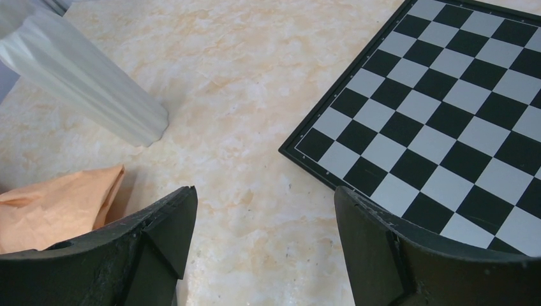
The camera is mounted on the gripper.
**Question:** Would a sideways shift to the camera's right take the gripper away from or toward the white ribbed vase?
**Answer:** Away from.

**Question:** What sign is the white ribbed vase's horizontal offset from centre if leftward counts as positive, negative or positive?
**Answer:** Positive.

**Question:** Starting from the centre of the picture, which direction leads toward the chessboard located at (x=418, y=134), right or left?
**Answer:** Right.

